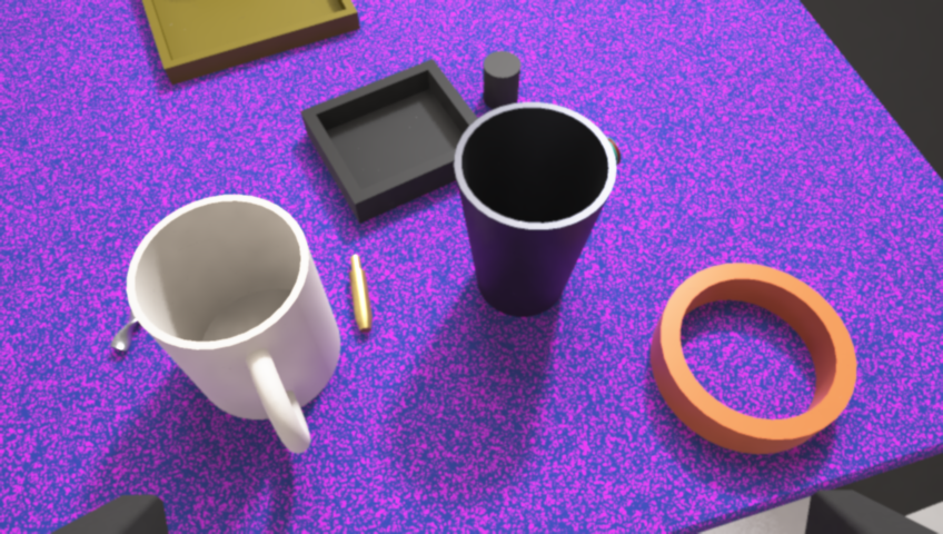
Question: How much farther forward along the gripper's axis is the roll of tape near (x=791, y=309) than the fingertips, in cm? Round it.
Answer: Looks like 28 centimetres.

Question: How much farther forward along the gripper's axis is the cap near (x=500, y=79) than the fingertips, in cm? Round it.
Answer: Looks like 38 centimetres.

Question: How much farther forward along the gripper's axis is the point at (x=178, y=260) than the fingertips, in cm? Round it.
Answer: Looks like 25 centimetres.

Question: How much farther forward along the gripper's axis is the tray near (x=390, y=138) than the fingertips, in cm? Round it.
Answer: Looks like 38 centimetres.

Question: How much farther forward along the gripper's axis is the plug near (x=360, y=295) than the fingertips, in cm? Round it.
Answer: Looks like 29 centimetres.

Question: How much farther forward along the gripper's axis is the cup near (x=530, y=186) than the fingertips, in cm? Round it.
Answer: Looks like 30 centimetres.

